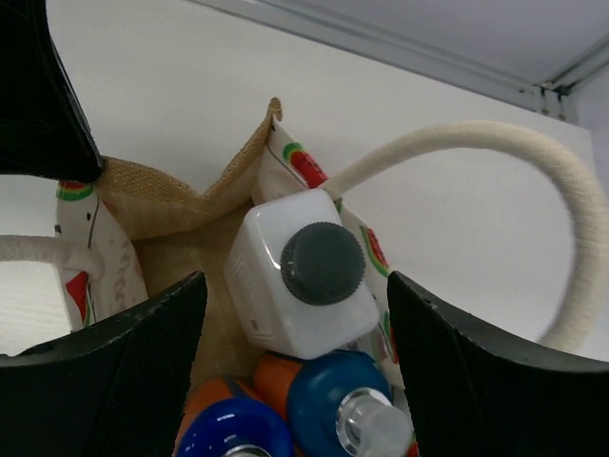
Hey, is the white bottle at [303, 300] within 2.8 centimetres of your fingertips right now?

yes

